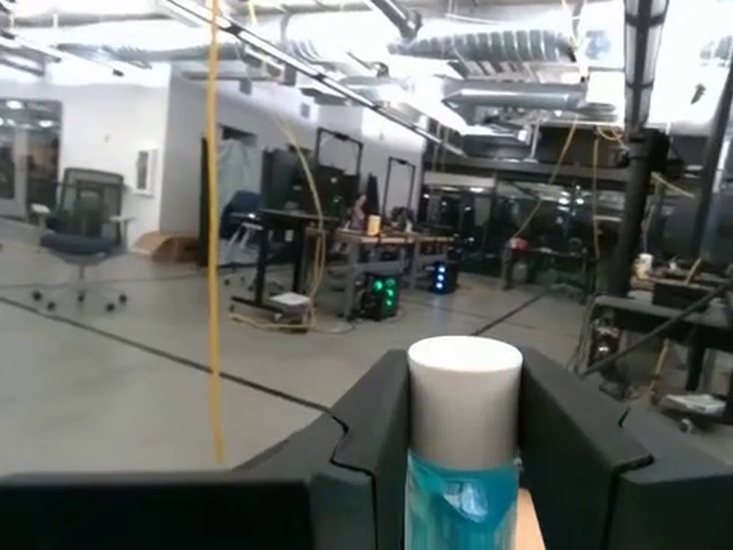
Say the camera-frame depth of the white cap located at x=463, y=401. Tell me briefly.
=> Estimated at 0.09m.
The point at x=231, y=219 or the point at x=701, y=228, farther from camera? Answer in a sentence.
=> The point at x=231, y=219 is farther.
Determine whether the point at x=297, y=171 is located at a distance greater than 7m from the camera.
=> no
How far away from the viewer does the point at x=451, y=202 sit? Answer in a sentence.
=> The depth is 5.95m.
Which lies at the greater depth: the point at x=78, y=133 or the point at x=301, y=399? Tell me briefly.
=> The point at x=78, y=133.
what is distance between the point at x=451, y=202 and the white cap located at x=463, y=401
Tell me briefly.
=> Around 6.02m.
